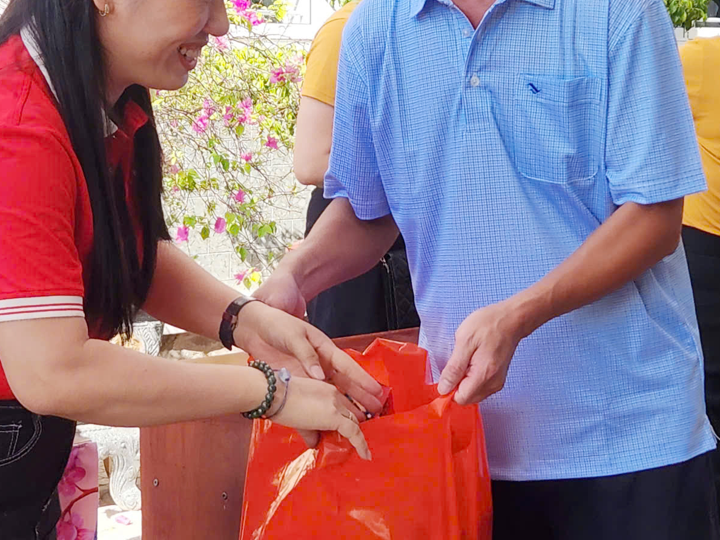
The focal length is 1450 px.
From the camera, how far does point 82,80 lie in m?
1.67

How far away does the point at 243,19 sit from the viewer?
215 inches

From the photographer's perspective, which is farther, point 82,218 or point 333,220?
point 333,220

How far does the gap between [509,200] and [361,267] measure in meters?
0.41

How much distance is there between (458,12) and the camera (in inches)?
77.9

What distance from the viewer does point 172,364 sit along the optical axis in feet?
5.53

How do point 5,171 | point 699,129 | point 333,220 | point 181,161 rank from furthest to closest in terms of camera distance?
point 181,161 → point 699,129 → point 333,220 → point 5,171

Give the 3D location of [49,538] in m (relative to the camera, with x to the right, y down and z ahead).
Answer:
(-0.41, 0.35, 1.96)

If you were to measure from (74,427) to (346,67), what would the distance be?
65cm

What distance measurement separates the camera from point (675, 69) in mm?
1924

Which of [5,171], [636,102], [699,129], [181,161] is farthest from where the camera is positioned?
[181,161]

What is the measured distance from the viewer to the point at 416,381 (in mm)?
2098

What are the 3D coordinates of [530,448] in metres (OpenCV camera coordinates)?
(0.24, 0.25, 1.99)

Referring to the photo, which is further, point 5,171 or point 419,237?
point 419,237

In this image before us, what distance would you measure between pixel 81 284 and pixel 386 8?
68 cm

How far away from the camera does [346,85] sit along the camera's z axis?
211 centimetres

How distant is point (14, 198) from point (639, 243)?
0.79m

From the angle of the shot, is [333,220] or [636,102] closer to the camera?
[636,102]

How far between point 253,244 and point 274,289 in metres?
3.75

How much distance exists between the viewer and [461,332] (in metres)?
1.83

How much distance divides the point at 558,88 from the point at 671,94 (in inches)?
6.0

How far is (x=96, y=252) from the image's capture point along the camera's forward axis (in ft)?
5.66

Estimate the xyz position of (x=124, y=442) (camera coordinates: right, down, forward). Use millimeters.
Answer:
(-814, 601, 5144)
